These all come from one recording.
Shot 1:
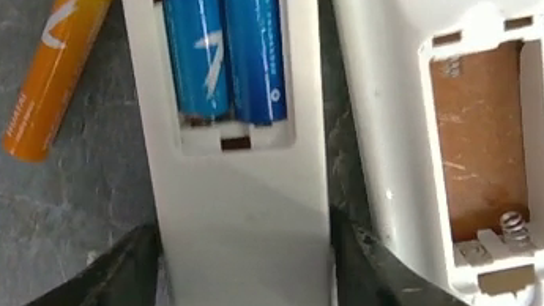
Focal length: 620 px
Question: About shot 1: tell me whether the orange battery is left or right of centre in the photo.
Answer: left

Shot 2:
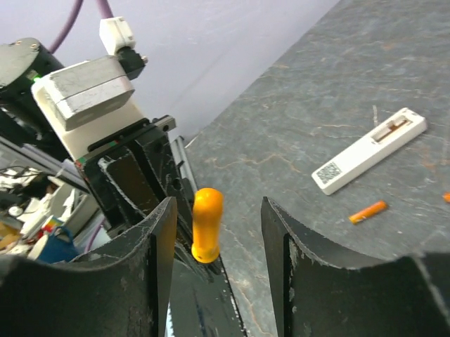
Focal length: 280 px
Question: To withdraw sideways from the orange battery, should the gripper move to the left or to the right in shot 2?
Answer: left

